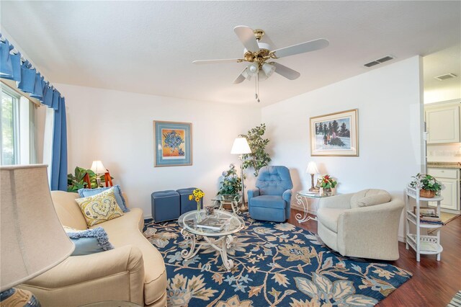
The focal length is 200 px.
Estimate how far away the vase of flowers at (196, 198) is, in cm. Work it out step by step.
Opposite edges: (197, 188), (197, 209)
Real span ≈ 30.3 cm
Span in the image = 209 - 188 = 21 px
Distance from the camera = focal length · real span / span in the image = 200 · 30.3 / 21 = 288.6 cm
